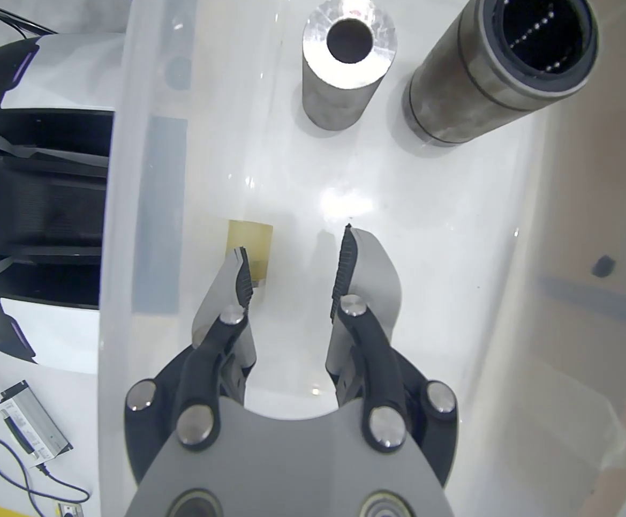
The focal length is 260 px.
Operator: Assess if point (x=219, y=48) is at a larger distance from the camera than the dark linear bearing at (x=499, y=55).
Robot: yes
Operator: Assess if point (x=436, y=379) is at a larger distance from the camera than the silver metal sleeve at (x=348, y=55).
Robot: yes
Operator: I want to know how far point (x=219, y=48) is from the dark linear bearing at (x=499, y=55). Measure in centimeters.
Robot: approximately 14.2 cm
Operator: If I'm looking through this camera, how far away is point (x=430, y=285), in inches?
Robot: approximately 6.4 in
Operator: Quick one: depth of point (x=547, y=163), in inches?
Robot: approximately 5.7 in
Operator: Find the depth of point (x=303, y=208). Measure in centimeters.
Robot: approximately 15.3 cm
